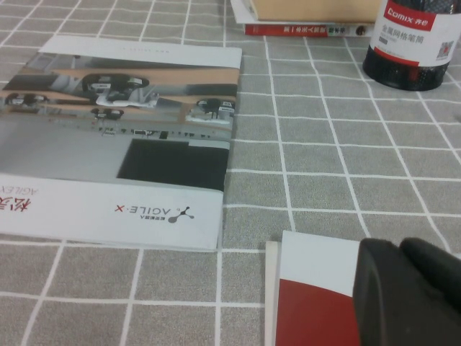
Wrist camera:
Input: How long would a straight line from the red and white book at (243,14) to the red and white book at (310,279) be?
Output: 0.375m
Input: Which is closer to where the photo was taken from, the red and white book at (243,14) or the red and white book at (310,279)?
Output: The red and white book at (310,279)
